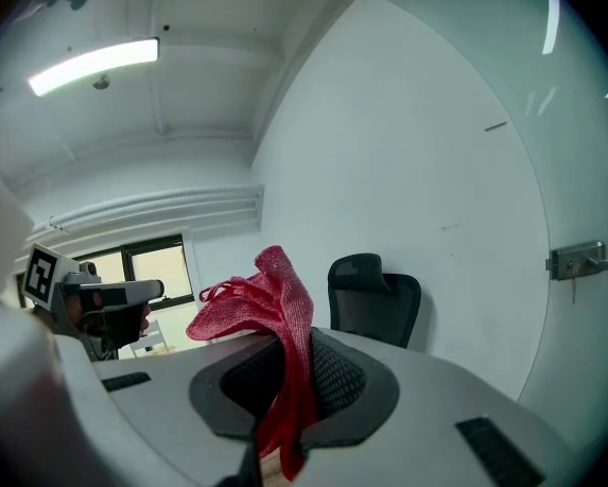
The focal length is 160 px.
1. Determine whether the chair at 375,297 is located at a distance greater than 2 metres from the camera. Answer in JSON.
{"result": false}
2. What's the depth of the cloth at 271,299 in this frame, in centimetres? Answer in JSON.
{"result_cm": 9.9}
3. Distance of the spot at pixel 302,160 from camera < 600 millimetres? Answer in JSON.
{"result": false}
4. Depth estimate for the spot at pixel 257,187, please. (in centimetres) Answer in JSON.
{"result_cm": 182.9}
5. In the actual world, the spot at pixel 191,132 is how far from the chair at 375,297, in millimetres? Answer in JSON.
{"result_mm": 2967}
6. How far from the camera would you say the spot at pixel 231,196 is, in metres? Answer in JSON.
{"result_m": 1.788}
